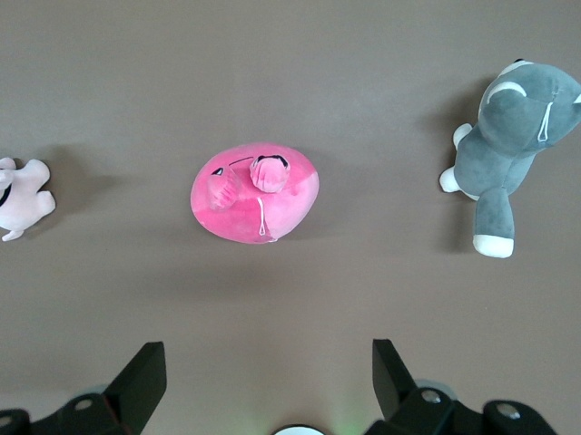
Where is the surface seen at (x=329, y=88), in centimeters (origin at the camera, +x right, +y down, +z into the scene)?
(5.9, -21.2, 56.7)

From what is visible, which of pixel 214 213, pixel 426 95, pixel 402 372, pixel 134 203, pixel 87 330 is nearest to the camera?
pixel 402 372

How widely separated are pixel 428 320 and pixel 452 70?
427 millimetres

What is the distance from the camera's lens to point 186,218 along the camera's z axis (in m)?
0.611

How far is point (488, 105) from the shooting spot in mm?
444

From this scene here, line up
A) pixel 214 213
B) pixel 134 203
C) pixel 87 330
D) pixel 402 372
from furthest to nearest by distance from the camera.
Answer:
pixel 87 330 → pixel 134 203 → pixel 214 213 → pixel 402 372

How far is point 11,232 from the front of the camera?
1.912ft

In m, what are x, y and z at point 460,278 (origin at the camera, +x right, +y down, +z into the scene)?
(0.296, 0.105, 0.615)

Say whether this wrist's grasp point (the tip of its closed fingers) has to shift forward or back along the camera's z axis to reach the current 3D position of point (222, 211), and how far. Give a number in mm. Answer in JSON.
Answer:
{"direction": "forward", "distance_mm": 303}

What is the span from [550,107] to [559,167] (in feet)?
0.696

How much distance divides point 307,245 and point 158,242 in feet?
0.862

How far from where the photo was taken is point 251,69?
565 mm

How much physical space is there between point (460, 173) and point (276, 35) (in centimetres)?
36.0

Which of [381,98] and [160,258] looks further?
[160,258]

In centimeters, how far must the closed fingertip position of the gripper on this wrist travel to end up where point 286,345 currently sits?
51.3

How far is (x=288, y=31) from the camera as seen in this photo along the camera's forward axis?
0.553 meters

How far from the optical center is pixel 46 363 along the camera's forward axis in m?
0.667

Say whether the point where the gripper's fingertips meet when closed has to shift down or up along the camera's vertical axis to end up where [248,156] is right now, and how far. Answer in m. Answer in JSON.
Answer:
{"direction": "up", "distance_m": 0.142}

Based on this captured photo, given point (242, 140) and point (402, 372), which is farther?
point (242, 140)

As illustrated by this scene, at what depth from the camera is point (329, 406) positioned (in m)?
0.666

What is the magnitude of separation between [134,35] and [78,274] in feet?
1.395

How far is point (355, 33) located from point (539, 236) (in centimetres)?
46.1

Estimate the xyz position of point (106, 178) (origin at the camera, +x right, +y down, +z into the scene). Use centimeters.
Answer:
(-32.1, -6.9, 60.2)

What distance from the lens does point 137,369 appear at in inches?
4.97

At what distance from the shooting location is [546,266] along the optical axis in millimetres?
606

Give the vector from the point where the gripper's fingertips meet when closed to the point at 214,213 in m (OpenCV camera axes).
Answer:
(-0.094, -0.067, 0.311)
